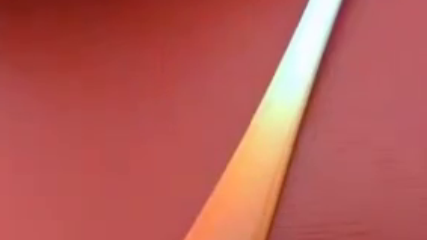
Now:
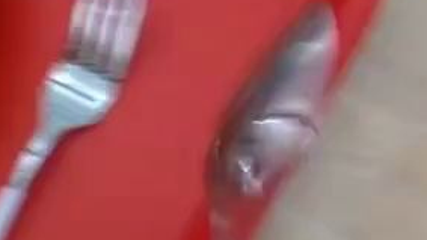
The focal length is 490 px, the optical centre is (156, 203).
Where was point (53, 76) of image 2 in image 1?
out of view
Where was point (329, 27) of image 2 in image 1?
out of view
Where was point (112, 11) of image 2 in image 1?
out of view
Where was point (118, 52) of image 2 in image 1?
out of view
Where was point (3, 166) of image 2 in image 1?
out of view
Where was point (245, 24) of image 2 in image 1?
out of view
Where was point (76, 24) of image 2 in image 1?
out of view
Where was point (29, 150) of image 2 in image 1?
out of view
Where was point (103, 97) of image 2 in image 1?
out of view
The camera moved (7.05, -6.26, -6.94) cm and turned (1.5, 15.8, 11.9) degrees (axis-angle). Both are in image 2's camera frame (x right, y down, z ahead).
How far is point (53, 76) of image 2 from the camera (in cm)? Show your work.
Same point in image 1: out of view, so can't triangulate
Depth ≈ 17.9 cm
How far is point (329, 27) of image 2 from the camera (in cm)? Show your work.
Same point in image 1: out of view, so can't triangulate
Depth ≈ 14.6 cm
